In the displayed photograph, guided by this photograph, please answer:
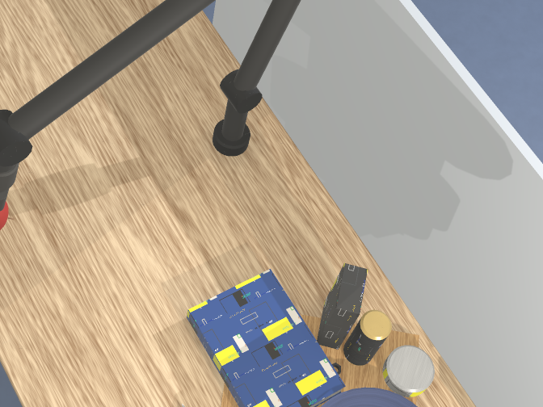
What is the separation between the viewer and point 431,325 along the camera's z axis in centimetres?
210.3

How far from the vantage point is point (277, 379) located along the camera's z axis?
5.157ft

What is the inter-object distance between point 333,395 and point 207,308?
26.2 centimetres

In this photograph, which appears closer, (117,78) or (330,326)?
(330,326)

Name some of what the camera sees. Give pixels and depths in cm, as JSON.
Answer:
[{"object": "box", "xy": [342, 306], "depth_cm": 151.1}, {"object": "book", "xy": [264, 346], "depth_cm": 159.7}, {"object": "can", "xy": [408, 371], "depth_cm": 161.6}]

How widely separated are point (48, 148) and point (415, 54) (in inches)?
27.80

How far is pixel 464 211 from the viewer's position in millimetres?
1799

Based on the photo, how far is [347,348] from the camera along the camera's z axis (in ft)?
5.317

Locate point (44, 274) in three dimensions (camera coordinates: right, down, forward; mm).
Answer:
(-398, 124, 1638)

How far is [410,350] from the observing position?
163.5 cm

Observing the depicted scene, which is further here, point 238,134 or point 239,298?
point 238,134

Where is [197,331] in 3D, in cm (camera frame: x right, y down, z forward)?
(-12.7, 22.0, 161.1)

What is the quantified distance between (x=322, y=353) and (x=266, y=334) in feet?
0.329

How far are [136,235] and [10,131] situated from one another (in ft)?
1.545

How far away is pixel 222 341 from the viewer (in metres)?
1.590

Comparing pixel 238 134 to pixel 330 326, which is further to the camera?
pixel 238 134

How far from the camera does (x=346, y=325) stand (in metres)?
1.559

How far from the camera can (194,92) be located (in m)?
1.874
